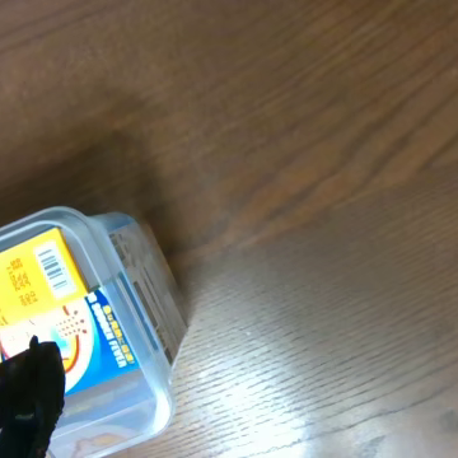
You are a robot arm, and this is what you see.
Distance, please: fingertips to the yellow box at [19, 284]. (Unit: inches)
7.0

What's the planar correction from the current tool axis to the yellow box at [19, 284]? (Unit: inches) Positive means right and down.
[-5.1, 1.8]

